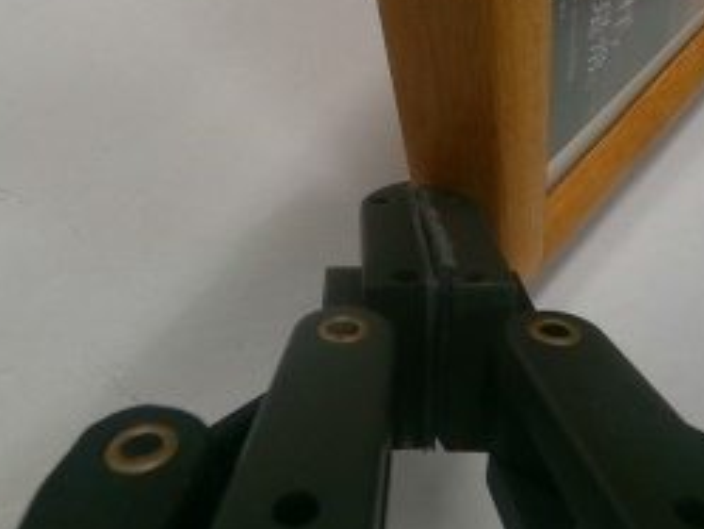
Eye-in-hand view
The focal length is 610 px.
Which is the closer of the two, the spot at pixel x=569, y=400 or the spot at pixel x=391, y=134? -> the spot at pixel x=569, y=400
What depth would a depth sensor at the camera report for the spot at pixel x=57, y=32? -> roughly 13.9 cm
Is distance camera to the spot at pixel x=227, y=250 smaller than 5 cm? Return a boolean. -> false
How far are the spot at pixel x=640, y=165 and the spot at pixel x=391, y=134 from each other? -> roughly 5.9 cm
